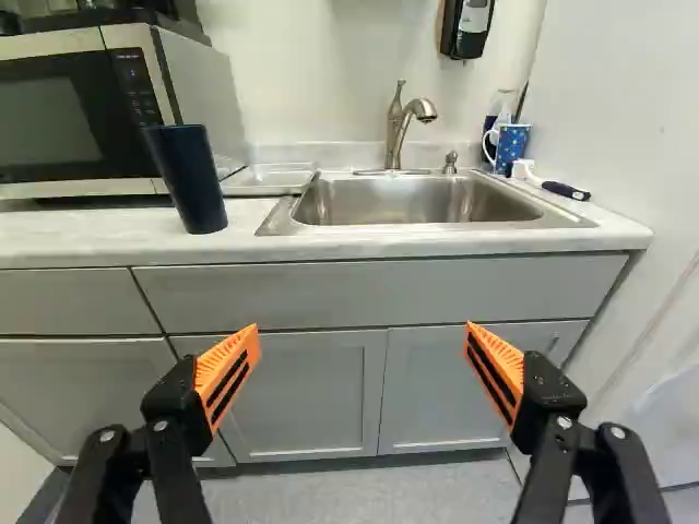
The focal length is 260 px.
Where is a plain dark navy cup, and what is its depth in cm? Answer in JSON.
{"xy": [191, 185], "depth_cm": 41.9}
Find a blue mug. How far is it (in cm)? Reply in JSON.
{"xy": [512, 151], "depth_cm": 79.5}
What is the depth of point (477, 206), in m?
0.834
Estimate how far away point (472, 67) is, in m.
0.818
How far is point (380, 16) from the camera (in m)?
0.747
